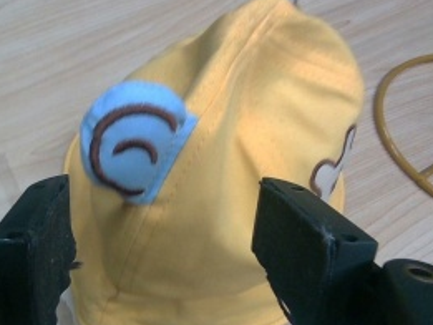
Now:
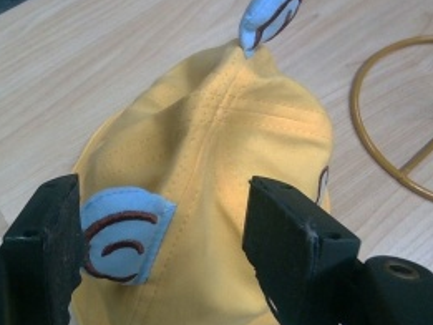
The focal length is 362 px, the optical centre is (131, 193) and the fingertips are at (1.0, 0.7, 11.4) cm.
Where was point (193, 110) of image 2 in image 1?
[227, 25]
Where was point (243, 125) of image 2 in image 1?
[274, 64]
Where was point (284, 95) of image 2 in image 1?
[319, 41]
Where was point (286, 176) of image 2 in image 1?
[311, 125]
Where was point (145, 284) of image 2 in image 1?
[151, 205]
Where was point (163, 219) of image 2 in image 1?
[182, 131]
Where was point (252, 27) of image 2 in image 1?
out of view
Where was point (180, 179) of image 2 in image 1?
[204, 94]
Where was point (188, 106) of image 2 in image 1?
[222, 24]
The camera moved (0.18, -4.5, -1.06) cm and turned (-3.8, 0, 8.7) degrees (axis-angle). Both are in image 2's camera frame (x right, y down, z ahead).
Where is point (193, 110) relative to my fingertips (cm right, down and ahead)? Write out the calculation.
In image 1: (227, 25)
Lens distortion: small
Without the rotation = (227, 25) rotated by (3.8, 0, -8.7) degrees = (201, -18)
Shift in y = -18 - 110 = -128 px
Pixels from centre = -18 - 193 = -211 px
Depth = (focal length · move down - pixels from centre · move ahead) / shift = (362 · (-4.5) - (-211) · (-1.06)) / (-128) = (-1629 - 223.66) / (-128) = -1852.66 / (-128) = 14.5 cm
Right of the camera = (x - centre x) · depth / focal length = (193 - 131) · 14.5 / 362 = 2.5 cm
Down from the camera = (y - centre y) · depth / focal length = (110 - 193) · 14.5 / 362 = -3.3 cm
From the fingertips = (right, down, depth) - fingertips = (2.5, -3.3, 14.5) - (1.0, 0.7, 11.4) = (1.5, -4.0, 3.1) cm
Between the fingers? no
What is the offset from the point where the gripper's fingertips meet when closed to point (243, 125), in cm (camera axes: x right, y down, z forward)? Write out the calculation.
In image 1: (274, 64)
Lens distortion: small
Without the rotation = (274, 64) rotated by (3.8, 0, -8.7) degrees = (254, 15)
Shift in y = 15 - 125 = -110 px
Pixels from centre = 15 - 193 = -178 px
Depth = (focal length · move down - pixels from centre · move ahead) / shift = (362 · (-4.5) - (-178) · (-1.06)) / (-110) = (-1629 - 188.68) / (-110) = -1817.68 / (-110) = 16.5 cm
Right of the camera = (x - centre x) · depth / focal length = (243 - 131) · 16.5 / 362 = 5.1 cm
Down from the camera = (y - centre y) · depth / focal length = (125 - 193) · 16.5 / 362 = -3.1 cm
From the fingertips = (right, down, depth) - fingertips = (5.1, -3.1, 16.5) - (1.0, 0.7, 11.4) = (4.1, -3.8, 5.1) cm
Between the fingers? no
